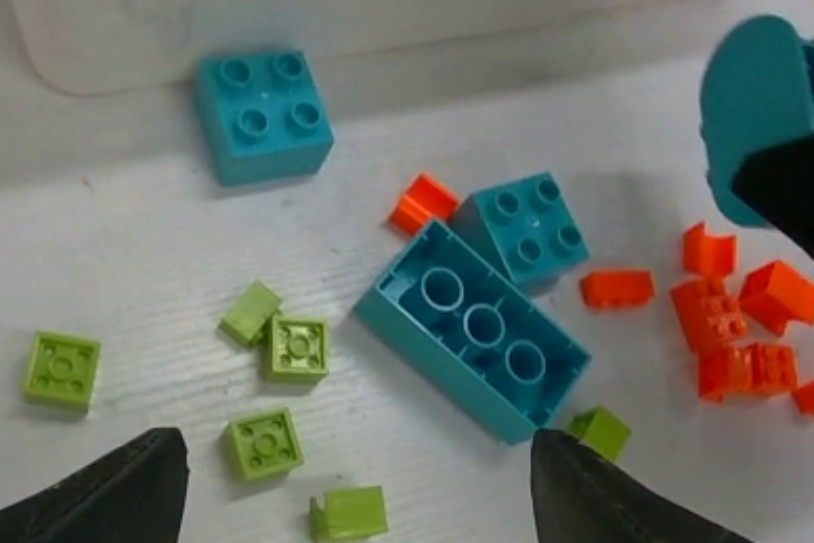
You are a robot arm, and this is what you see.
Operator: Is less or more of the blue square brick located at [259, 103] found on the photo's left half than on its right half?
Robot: more
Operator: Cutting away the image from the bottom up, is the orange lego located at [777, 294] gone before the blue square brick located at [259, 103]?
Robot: yes
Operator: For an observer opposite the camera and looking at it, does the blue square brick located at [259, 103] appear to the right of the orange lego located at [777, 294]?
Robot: yes
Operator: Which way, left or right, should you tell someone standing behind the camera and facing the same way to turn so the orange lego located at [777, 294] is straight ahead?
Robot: right
